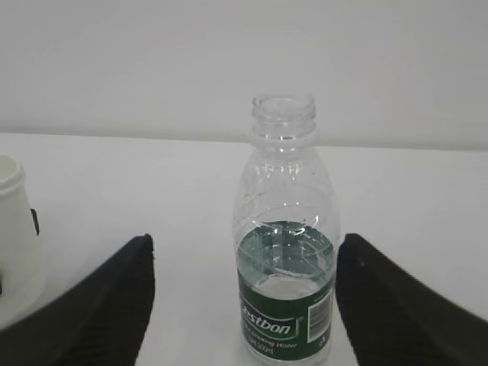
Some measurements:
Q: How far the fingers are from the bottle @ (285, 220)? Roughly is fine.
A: approx. 7 centimeters
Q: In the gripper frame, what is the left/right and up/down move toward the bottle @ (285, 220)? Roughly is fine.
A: right by 2 centimeters and down by 3 centimeters
